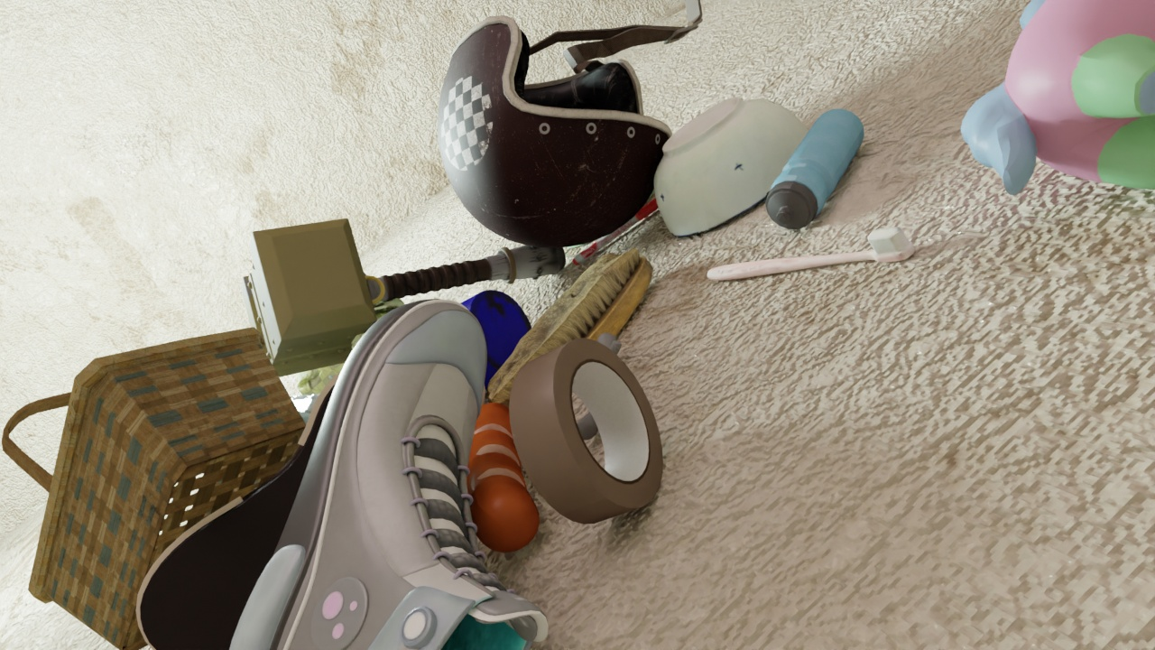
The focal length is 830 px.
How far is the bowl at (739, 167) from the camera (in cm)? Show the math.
Edges: (658, 210), (798, 117)
True size across the view: about 15.2 cm
Apparent size = sqrt((798 - 658)^2 + (210 - 117)^2) = 168 px
Depth = focal length * true size / apparent size = 830 * 15.2 / 168 = 75.1 cm
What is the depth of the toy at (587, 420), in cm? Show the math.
Edges: (611, 334), (585, 440)
True size across the view: about 7.5 cm
Apparent size = sqrt((611 - 585)^2 + (440 - 334)^2) = 109 px
Depth = focal length * true size / apparent size = 830 * 7.5 / 109 = 57.1 cm
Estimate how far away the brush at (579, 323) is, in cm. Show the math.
Edges: (496, 403), (643, 256)
True size across the view: about 16.7 cm
Apparent size = sqrt((643 - 496)^2 + (403 - 256)^2) = 208 px
Depth = focal length * true size / apparent size = 830 * 16.7 / 208 = 66.6 cm
